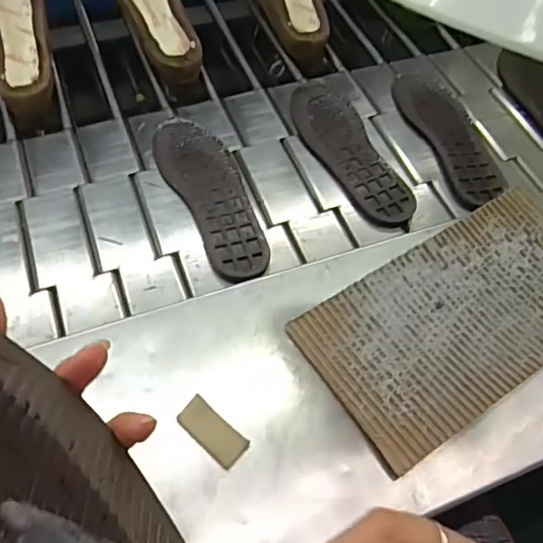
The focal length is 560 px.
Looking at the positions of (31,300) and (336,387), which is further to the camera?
(31,300)

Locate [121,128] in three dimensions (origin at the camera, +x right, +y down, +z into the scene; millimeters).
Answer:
(-189, -181, 702)

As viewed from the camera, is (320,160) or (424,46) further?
(424,46)

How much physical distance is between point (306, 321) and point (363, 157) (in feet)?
0.879

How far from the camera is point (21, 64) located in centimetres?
69.8

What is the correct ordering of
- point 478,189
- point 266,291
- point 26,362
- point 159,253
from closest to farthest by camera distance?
1. point 26,362
2. point 266,291
3. point 159,253
4. point 478,189

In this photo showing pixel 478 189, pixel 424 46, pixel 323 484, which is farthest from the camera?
pixel 424 46

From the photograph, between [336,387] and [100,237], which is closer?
[336,387]

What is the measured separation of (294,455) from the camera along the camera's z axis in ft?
1.467

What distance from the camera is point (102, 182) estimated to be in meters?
0.649

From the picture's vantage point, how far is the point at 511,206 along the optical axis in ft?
1.937

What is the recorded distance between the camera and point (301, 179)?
0.672 metres

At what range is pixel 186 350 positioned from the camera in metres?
0.489

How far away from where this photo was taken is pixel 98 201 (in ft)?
2.067

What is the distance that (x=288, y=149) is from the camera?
27.41 inches

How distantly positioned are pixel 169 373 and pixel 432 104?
1.698 ft

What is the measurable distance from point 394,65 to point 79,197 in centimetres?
47.6

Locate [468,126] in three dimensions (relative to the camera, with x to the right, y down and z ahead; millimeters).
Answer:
(258, -190, 729)

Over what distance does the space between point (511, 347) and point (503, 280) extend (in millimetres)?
75

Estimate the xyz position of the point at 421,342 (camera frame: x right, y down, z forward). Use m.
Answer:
(0.136, 0.065, 0.504)

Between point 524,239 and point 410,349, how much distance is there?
18.5cm

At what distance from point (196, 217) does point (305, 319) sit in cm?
18.9

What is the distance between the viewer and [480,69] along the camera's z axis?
2.699 feet
